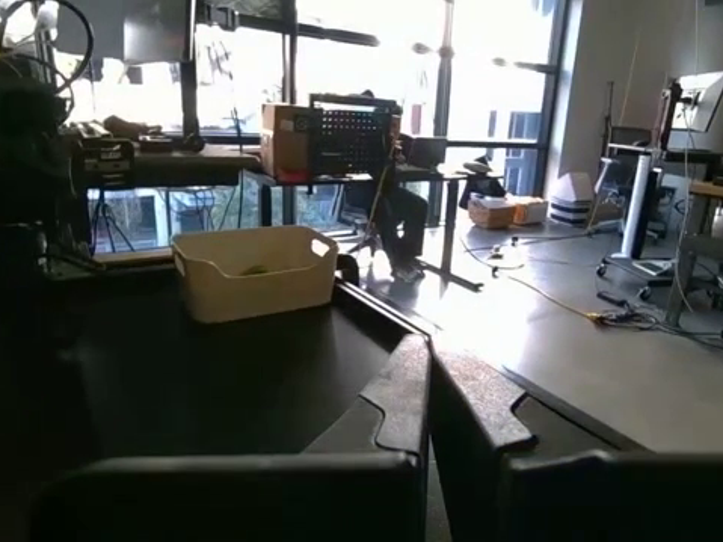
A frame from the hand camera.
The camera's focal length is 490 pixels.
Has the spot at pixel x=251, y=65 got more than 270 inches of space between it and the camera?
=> Nope.
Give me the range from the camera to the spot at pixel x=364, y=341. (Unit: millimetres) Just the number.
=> 556
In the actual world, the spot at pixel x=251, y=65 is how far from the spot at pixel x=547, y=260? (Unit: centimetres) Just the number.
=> 262.4
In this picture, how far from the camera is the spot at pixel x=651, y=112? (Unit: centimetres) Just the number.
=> 455.7
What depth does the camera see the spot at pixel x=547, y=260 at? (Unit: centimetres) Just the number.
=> 389.3
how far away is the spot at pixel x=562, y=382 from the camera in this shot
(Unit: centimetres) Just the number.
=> 211.0
